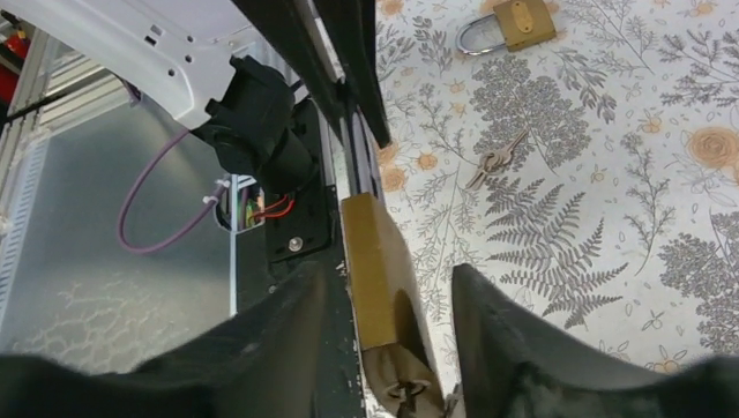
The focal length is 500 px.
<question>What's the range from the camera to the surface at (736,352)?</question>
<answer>Roughly 327 mm from the viewpoint.</answer>
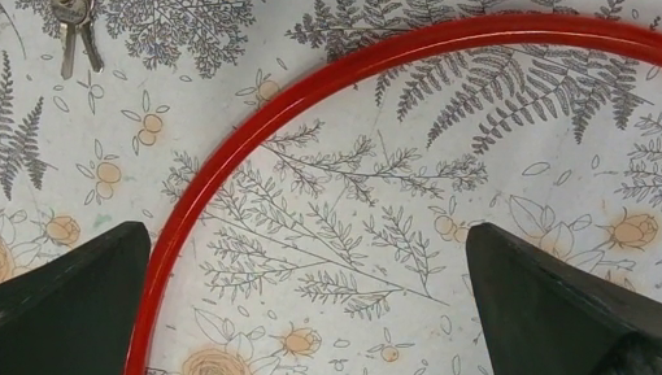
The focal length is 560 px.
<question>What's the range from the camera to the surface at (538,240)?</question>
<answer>Roughly 273 mm from the viewpoint.</answer>
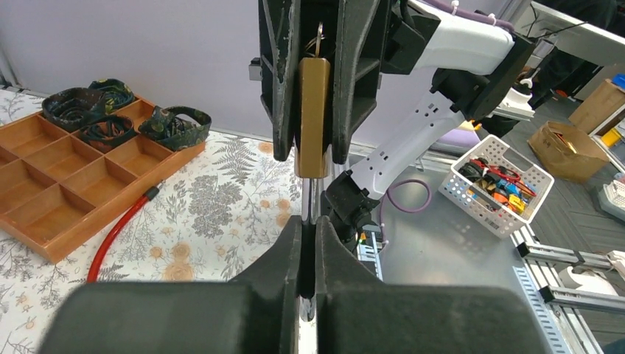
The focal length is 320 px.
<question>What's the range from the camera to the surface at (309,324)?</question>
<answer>Roughly 90 mm from the viewpoint.</answer>
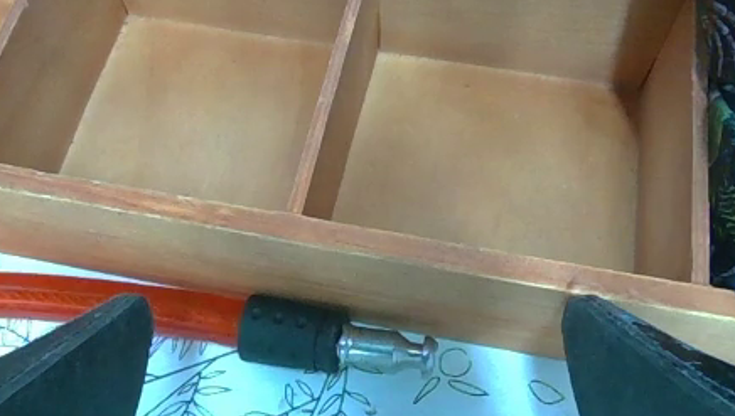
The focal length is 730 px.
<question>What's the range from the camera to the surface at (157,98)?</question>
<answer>Roughly 225 mm from the viewpoint.</answer>
